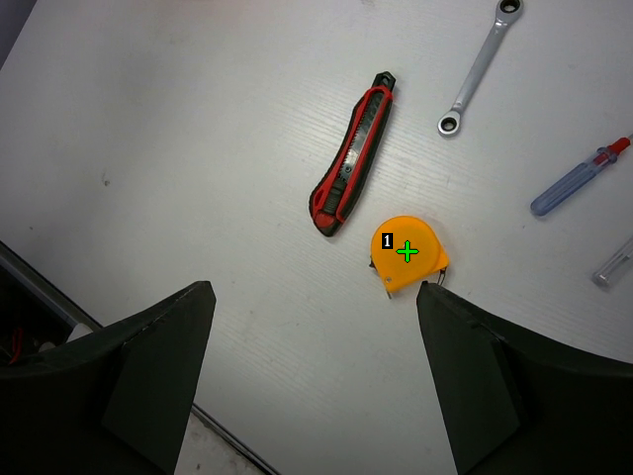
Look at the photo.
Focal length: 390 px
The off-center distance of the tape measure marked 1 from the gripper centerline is 7.6 cm right.
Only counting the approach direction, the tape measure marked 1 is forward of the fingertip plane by 11.9 cm.
